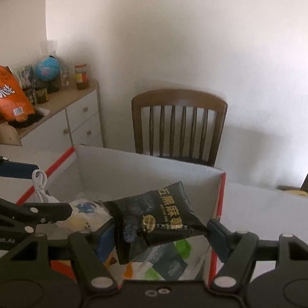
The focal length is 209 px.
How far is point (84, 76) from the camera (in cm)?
95.4
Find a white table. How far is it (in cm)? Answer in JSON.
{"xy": [281, 220], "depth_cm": 37.1}
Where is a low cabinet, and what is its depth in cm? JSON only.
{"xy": [77, 122], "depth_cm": 91.6}
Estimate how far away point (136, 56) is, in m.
0.915
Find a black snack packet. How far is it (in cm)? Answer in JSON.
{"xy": [163, 209], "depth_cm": 13.5}
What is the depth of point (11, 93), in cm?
51.1
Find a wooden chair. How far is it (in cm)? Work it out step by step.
Pixel: (179, 125)
Edges: (131, 115), (221, 131)
Size in the image = √((221 − 131)² + (131 − 115)²) = 91 px
Real size ≈ 44.8 cm
Distance from the camera = focal length × real size ÷ size in the image = 209 × 44.8 ÷ 91 = 102.9 cm
